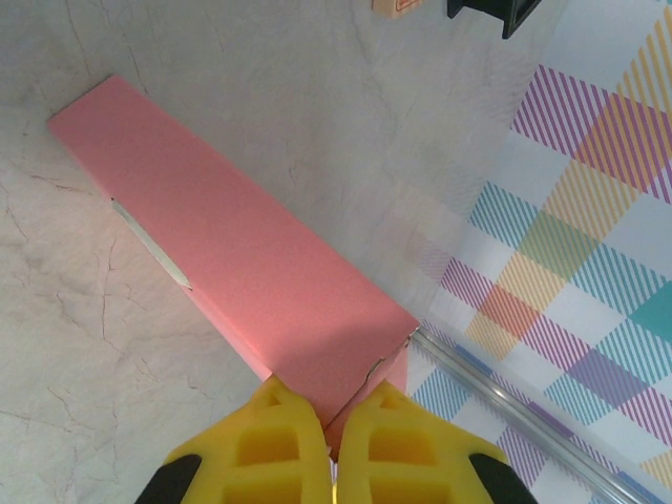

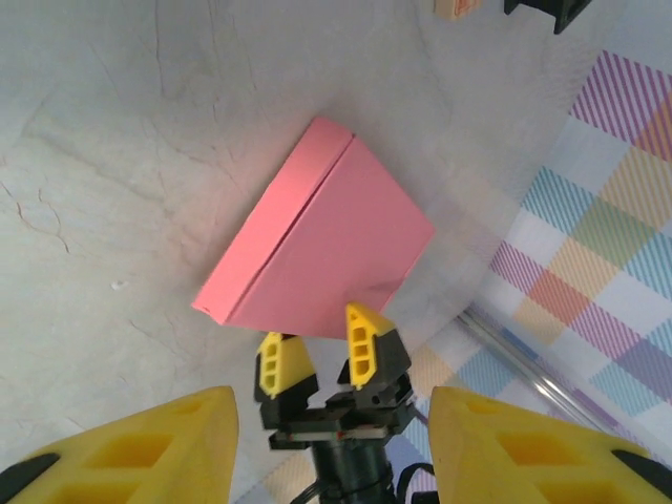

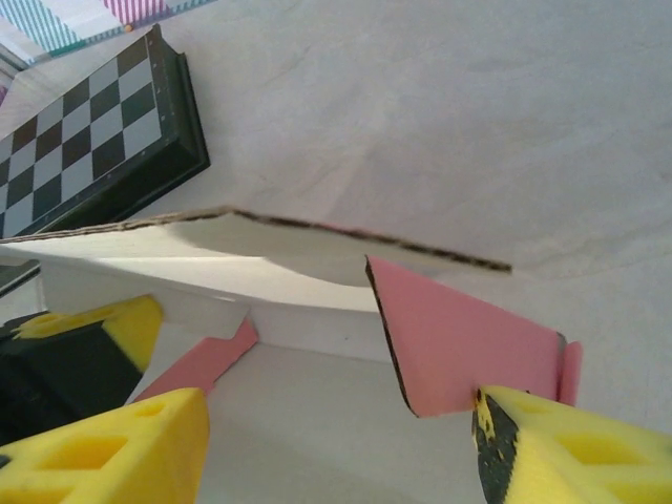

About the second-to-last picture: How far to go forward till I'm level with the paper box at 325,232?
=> 6.5 inches.
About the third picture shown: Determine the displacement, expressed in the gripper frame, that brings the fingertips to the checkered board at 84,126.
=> 10.0 inches to the left, 0.2 inches up and 14.2 inches forward in the gripper frame.
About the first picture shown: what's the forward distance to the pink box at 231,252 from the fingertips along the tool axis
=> 0.7 inches along the approach axis.
